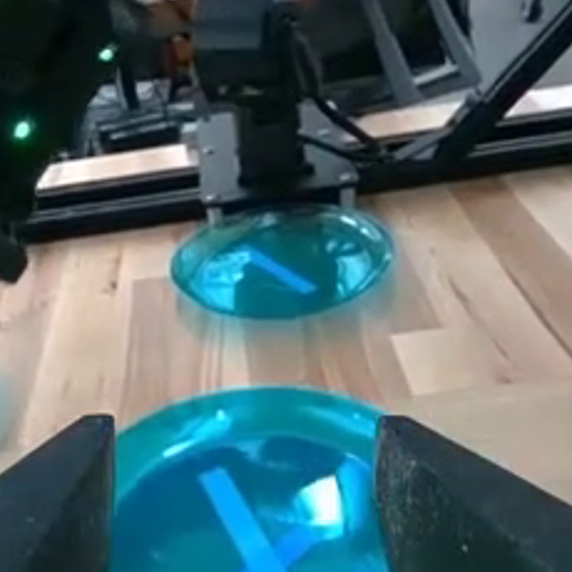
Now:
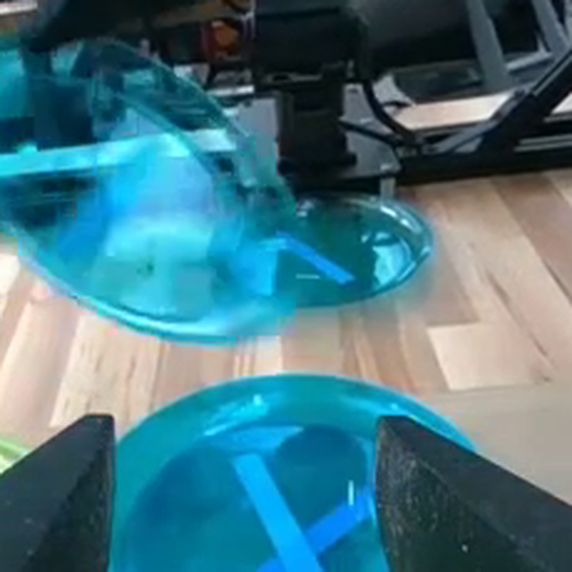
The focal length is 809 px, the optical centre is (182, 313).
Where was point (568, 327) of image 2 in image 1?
[526, 328]
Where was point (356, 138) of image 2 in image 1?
[313, 149]
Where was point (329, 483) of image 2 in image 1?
[296, 495]
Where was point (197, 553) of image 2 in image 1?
[167, 571]
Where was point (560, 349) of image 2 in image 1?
[520, 350]
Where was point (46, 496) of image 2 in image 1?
on the gripper
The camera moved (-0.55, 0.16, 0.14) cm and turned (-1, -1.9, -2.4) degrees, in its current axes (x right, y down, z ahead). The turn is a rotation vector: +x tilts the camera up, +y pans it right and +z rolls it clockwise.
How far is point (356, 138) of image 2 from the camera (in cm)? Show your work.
In image 1: (313, 149)
Lens distortion: small
Without the rotation = (313, 149) rotated by (1, 1.9, 2.4) degrees = (348, 139)
Disparity in x = 348 - 356 = -8 px, too small to triangulate
Estimated depth ≈ 66.7 cm
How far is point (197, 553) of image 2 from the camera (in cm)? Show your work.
In image 1: (167, 571)
Lens distortion: small
Without the rotation = (167, 571) rotated by (1, 1.9, 2.4) degrees = (183, 555)
Disparity in x = 183 - 197 = -14 px
Pixels from centre = 183 - 182 = 1 px
Depth = (focal length * move right - pixels from centre * move ahead) / disparity = (809 * (-0.55) - 1 * 0.14) / (-14) = (-444.95 - 0.14) / (-14) = -445.09 / (-14) = 31.8 cm
